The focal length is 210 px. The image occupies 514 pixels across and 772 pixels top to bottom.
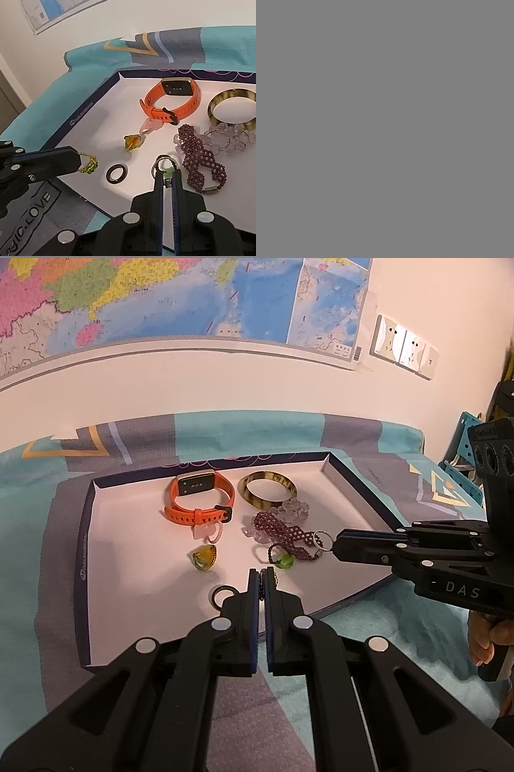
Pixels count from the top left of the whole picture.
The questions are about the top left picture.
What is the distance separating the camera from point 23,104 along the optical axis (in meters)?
1.378

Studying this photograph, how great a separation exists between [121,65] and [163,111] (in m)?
0.266

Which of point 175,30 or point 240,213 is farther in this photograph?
point 175,30

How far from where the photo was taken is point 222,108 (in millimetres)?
208

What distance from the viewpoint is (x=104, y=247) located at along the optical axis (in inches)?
2.53

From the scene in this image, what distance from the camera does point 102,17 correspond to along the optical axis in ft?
1.388

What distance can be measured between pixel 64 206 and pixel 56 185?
1.49 inches

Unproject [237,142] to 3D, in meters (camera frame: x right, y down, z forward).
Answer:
(0.094, 0.013, 0.162)

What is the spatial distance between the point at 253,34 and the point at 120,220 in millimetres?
292

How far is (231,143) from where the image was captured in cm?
16.5

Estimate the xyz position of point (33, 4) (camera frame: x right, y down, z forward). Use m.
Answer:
(-0.329, -0.395, 0.546)

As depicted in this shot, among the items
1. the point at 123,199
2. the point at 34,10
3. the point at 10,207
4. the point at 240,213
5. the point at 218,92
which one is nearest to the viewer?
the point at 240,213

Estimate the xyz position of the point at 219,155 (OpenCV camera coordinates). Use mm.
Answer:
(80, 25, 170)

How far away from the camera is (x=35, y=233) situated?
200 millimetres

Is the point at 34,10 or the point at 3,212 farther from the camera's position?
the point at 34,10

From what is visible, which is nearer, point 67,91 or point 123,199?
point 123,199

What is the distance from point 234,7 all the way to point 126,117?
0.744ft

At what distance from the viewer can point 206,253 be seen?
63mm

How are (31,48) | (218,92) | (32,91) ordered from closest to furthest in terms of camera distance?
(218,92) < (31,48) < (32,91)

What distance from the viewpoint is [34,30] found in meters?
0.656

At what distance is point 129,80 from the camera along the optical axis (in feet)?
1.054

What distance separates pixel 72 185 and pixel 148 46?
0.285 m

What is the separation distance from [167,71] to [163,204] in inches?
8.14
